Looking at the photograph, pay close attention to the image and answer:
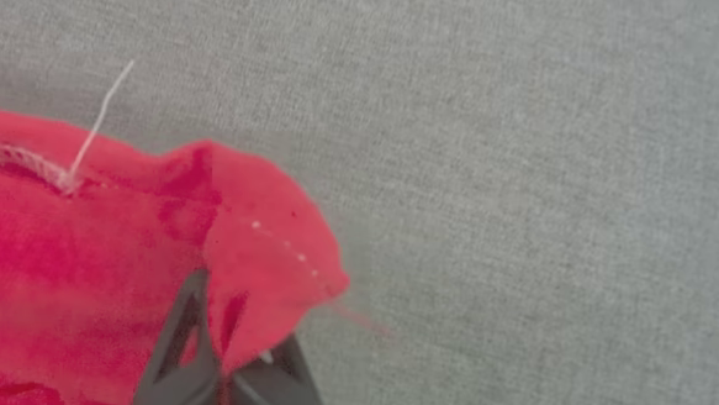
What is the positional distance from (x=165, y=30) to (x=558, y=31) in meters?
0.144

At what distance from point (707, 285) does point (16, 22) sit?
0.808 ft

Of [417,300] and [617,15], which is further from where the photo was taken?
[617,15]

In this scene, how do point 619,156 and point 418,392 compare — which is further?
point 619,156

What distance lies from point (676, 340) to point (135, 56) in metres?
0.196

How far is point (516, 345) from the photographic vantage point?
7.98 inches

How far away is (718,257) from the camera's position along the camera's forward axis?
0.758ft

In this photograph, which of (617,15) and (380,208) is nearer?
(380,208)

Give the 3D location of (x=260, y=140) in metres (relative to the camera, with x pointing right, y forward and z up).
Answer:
(-0.032, 0.199, 0.020)

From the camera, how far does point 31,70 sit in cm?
18.5

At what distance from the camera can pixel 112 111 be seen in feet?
0.617

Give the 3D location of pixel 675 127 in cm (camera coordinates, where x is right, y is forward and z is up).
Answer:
(10.8, 24.3, 2.7)

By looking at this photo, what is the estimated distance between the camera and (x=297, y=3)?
0.219m

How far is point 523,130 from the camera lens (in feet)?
0.740

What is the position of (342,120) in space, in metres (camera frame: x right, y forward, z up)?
(-0.006, 0.209, 0.027)

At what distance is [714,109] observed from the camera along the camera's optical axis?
9.88 inches

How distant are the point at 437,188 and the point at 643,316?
7.4cm

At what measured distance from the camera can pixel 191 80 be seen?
0.653ft

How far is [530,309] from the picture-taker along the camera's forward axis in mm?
207

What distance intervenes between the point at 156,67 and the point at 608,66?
16.3 centimetres
